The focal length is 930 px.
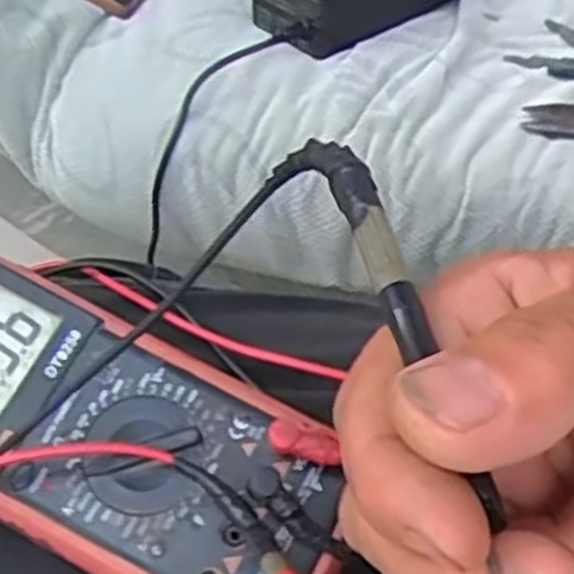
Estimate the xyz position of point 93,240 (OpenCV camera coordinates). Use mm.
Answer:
(-159, -38, 772)

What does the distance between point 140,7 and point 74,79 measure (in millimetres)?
87

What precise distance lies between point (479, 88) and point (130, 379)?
398 millimetres

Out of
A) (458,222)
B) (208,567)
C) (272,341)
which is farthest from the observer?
(458,222)

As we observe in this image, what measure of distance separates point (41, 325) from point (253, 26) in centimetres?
39.6

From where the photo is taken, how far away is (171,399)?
35.1 centimetres

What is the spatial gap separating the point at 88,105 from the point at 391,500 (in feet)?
1.648

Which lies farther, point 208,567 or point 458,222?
point 458,222

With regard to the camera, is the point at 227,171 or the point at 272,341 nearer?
the point at 272,341

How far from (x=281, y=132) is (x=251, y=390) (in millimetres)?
293

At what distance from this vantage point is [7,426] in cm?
34.1

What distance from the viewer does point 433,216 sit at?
0.600 meters

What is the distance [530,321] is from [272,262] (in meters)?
0.466

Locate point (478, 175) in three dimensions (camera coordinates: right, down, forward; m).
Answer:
(0.123, -0.072, 0.603)

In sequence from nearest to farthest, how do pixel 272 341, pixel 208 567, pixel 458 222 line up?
pixel 208 567 < pixel 272 341 < pixel 458 222

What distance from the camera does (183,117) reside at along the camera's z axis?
0.612 meters

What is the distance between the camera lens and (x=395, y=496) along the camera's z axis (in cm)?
17.2

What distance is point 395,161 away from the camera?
0.598 m

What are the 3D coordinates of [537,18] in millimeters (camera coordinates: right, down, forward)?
(192, -205, 722)

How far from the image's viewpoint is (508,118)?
0.630 m

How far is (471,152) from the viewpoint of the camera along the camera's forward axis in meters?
0.610

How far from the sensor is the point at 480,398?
0.173m
